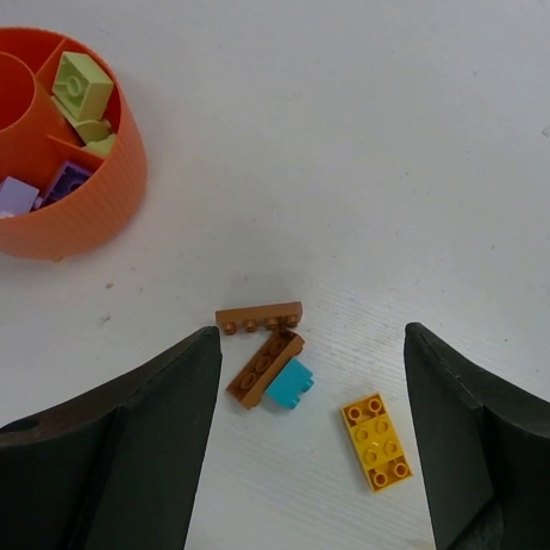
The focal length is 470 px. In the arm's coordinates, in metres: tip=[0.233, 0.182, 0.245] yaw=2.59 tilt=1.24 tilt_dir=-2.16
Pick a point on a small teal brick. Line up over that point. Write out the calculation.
Small teal brick: pixel (288, 386)
Where the gripper would land: (293, 399)
Error right in the image ~ -0.004 m
Error up in the image ~ 0.010 m
Image right, in the arm's axes = (cos(yaw), sin(yaw)) = (cos(2.59), sin(2.59)) = (-0.852, 0.524)
Image up, in the arm's axes = (-sin(yaw), cos(yaw)) = (-0.524, -0.852)
Move = error right * image right + error up * image up = -0.004 * (-0.852, 0.524) + 0.010 * (-0.524, -0.852) = (-0.002, -0.011) m
New position = tip + move = (0.233, 0.182) + (-0.002, -0.011) = (0.231, 0.171) m
Distance to move = sqrt((-0.002)**2 + (-0.011)**2) = 0.011 m
Lined up already (within 0.02 m)? 0.011 < 0.02, so yes
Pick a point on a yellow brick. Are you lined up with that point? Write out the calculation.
Yellow brick: pixel (376, 442)
Where the gripper would land: (293, 399)
Error right in the image ~ 0.059 m
Error up in the image ~ -0.028 m
Image right, in the arm's axes = (cos(yaw), sin(yaw)) = (cos(2.59), sin(2.59)) = (-0.852, 0.524)
Image up, in the arm's axes = (-sin(yaw), cos(yaw)) = (-0.524, -0.852)
Move = error right * image right + error up * image up = 0.059 * (-0.852, 0.524) + (-0.028) * (-0.524, -0.852) = (-0.036, 0.055) m
New position = tip + move = (0.233, 0.182) + (-0.036, 0.055) = (0.197, 0.237) m
Distance to move = sqrt((-0.036)**2 + 0.055**2) = 0.066 m
Lined up (within 0.02 m)? 0.066 >= 0.02, so no
